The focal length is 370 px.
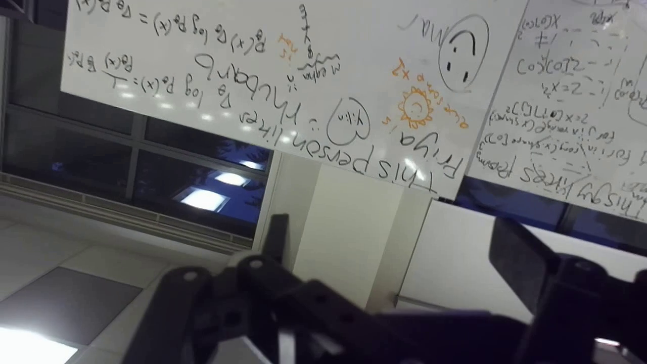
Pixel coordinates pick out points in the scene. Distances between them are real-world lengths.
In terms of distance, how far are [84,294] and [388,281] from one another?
182.5cm

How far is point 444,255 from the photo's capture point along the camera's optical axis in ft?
7.779

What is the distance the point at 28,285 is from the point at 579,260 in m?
2.676

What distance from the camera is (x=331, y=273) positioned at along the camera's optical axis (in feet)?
6.994

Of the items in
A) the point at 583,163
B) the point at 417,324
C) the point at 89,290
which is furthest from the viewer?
the point at 89,290

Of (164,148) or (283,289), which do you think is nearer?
(283,289)

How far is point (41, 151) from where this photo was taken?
7.881ft

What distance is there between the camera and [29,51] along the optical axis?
2201 mm

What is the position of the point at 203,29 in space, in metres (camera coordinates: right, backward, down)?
(-0.179, -0.554, -0.230)

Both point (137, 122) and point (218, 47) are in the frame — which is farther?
point (137, 122)

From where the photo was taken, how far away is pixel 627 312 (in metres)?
0.112

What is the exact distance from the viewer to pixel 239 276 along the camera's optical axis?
0.111 metres

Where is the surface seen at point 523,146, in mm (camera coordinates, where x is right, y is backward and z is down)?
(496, -919, -91)

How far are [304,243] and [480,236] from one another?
1120 mm

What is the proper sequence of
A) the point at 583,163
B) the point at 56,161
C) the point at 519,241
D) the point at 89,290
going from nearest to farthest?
the point at 519,241, the point at 583,163, the point at 89,290, the point at 56,161

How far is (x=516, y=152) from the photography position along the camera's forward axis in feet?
3.034

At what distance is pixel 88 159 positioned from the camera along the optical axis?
239.9 cm

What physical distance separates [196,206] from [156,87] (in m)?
2.021

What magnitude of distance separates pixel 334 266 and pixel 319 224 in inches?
10.55

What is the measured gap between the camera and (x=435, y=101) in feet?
1.879

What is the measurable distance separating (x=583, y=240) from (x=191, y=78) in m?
2.542

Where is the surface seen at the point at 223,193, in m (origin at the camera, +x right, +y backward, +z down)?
(-0.659, -2.449, 0.065)

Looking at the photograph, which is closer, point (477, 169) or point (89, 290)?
point (477, 169)
